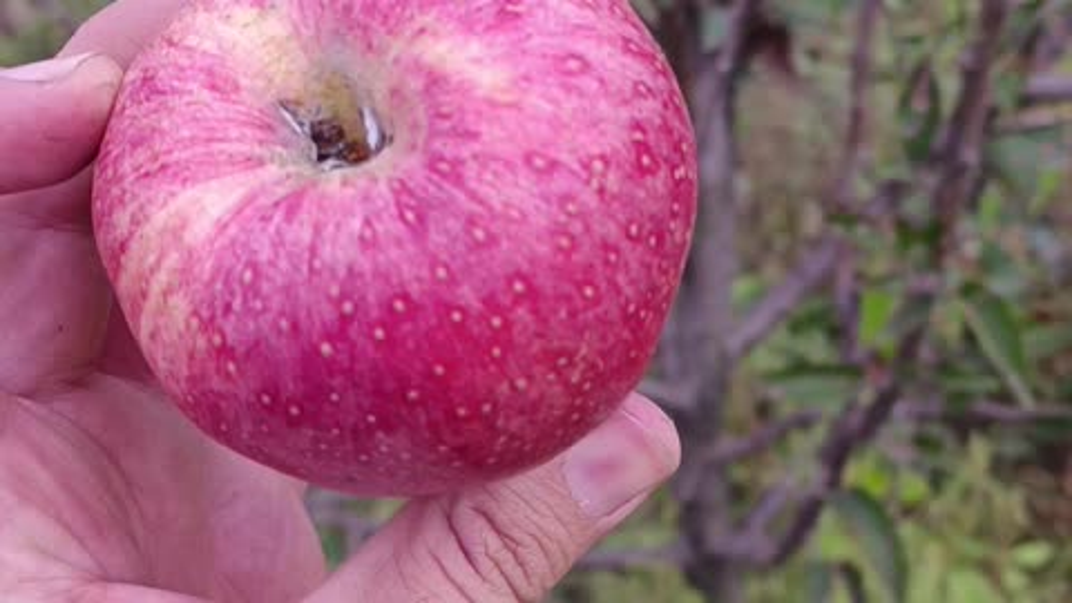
Query: Depth estimate for the green leaf at [999, 340], please. Measure in inches.
Result: 29
